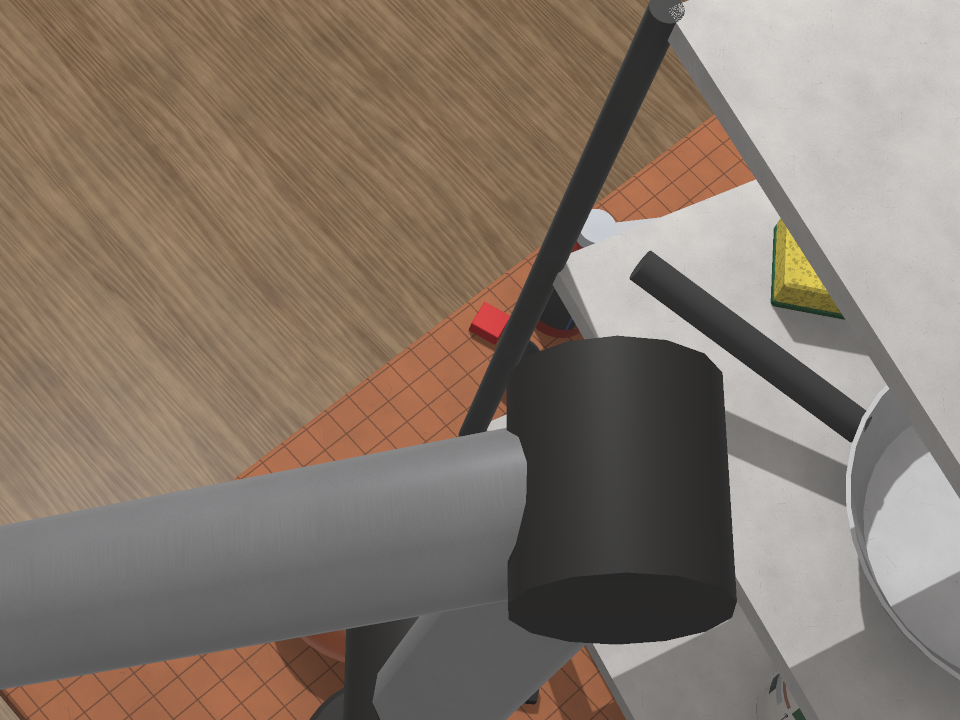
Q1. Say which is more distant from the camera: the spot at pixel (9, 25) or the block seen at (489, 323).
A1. the spot at pixel (9, 25)

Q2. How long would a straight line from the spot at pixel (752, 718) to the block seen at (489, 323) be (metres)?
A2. 0.37m

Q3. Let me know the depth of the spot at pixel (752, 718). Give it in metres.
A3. 1.38m

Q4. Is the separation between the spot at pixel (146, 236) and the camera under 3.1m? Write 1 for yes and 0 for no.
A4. 1

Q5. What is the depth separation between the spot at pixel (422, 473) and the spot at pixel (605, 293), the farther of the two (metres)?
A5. 0.38m

